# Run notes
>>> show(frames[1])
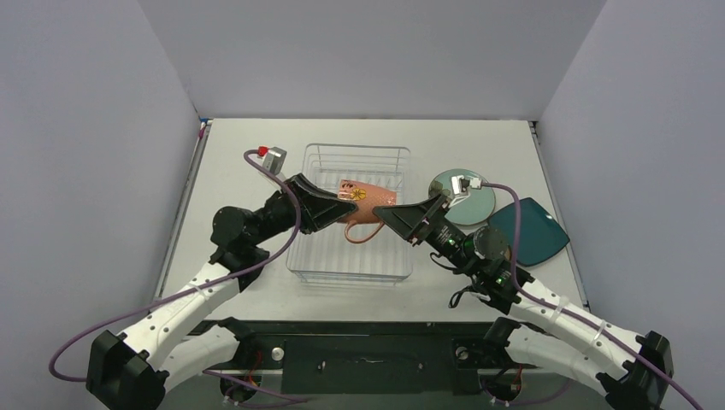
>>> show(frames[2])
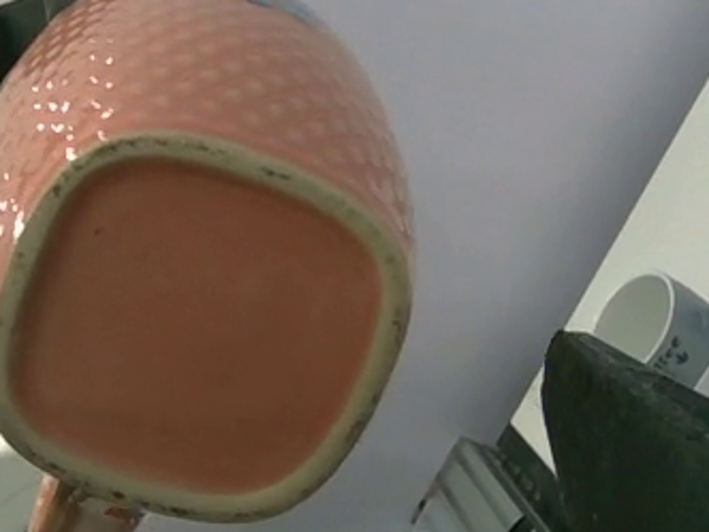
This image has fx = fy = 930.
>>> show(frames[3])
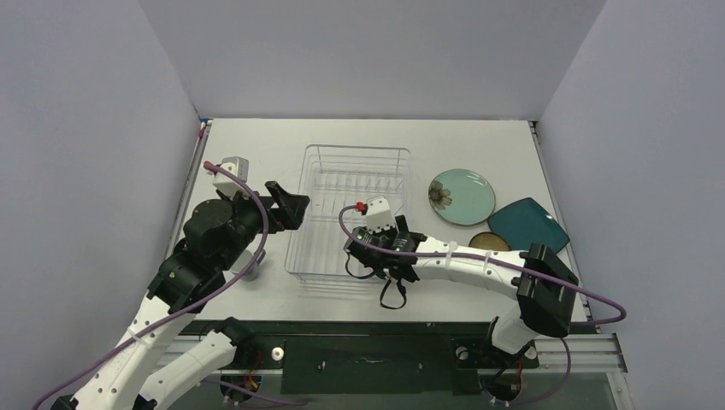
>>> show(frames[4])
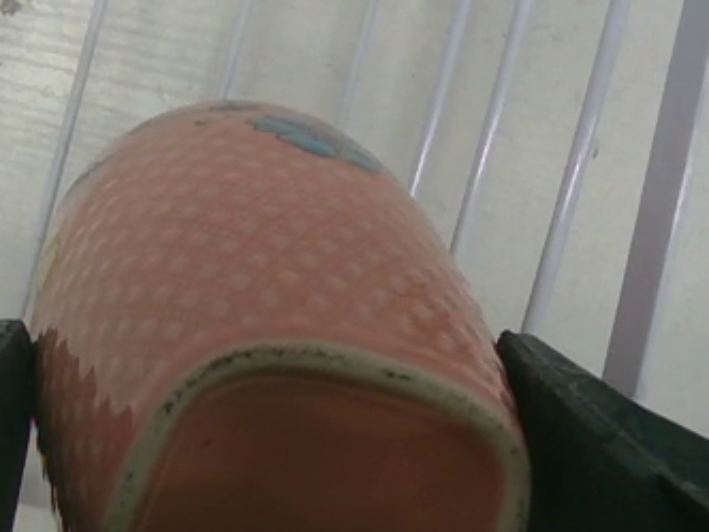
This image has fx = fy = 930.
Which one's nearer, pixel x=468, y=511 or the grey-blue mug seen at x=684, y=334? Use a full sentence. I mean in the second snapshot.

Out of pixel x=468, y=511 and the grey-blue mug seen at x=684, y=334, closest to the camera is the grey-blue mug seen at x=684, y=334.

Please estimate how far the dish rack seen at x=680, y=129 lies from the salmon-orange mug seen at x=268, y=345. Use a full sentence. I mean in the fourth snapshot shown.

Taking depth into account, the dish rack seen at x=680, y=129 and the salmon-orange mug seen at x=268, y=345 are 8.5 cm apart.

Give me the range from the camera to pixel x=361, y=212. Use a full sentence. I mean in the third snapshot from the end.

Measured from the camera, pixel x=361, y=212 is 10.5 cm away.

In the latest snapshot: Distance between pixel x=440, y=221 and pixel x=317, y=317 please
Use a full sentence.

A straight line from pixel x=440, y=221 to pixel x=317, y=317 would be 15.7 cm long.

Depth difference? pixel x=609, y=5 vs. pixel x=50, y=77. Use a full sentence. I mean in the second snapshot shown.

Subtracting the depth of pixel x=50, y=77 from that of pixel x=609, y=5 gives 63.7 cm.

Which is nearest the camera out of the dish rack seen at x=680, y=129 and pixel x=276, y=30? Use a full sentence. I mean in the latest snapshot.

Out of the dish rack seen at x=680, y=129 and pixel x=276, y=30, closest to the camera is the dish rack seen at x=680, y=129.

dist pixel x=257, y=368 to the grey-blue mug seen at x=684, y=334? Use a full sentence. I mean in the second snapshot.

The straight-line distance between pixel x=257, y=368 and the grey-blue mug seen at x=684, y=334 is 43.9 cm.

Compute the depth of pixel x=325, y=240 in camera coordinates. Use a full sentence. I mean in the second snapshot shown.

Pixel x=325, y=240 is at a depth of 10.4 cm.

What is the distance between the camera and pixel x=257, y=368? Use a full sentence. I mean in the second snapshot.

Seen from the camera, pixel x=257, y=368 lies at a depth of 10.8 cm.

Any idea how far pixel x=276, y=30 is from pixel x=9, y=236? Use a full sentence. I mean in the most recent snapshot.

Measured in 3D, the distance from pixel x=276, y=30 to pixel x=9, y=236 is 8.7 cm.

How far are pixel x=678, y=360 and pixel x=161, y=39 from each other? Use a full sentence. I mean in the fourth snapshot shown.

Between pixel x=678, y=360 and pixel x=161, y=39, the distance is 17.7 cm.

